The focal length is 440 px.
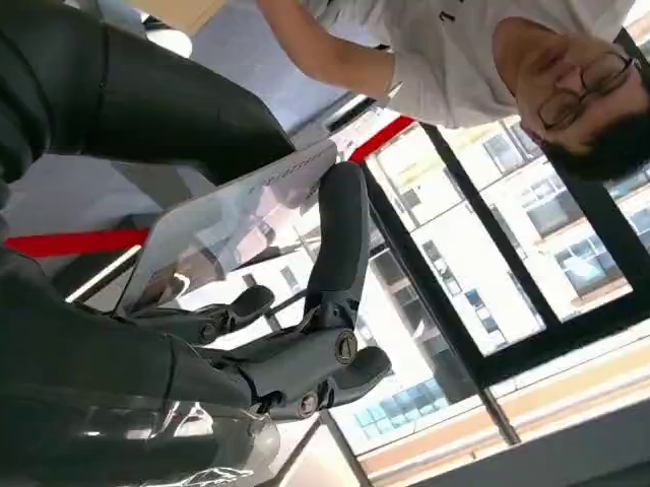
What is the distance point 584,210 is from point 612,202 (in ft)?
0.588

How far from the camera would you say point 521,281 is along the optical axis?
332.9cm

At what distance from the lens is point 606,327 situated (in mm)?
3119

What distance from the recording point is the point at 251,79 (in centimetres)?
241.0

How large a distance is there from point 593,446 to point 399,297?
1.653m

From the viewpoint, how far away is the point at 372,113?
11.629 ft

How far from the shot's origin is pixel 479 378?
3.428 metres

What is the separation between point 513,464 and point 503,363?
27.48 inches

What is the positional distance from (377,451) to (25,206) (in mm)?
3267

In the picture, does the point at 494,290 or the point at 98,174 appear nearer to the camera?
the point at 98,174

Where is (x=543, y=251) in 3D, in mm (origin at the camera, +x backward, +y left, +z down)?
(-3288, -1616, 57)

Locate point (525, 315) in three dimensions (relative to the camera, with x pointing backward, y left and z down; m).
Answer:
(-3.352, -1.513, 0.542)

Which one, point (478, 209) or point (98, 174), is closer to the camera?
point (98, 174)

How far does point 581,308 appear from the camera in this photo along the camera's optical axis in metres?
3.202

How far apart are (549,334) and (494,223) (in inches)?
35.68

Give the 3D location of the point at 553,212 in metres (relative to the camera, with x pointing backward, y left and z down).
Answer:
(-3.260, -1.668, -0.227)

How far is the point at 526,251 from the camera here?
333.0cm

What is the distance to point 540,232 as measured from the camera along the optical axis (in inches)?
129.69

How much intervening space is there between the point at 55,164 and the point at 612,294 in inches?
141.16

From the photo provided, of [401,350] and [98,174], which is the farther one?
[401,350]

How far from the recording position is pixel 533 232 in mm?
3314
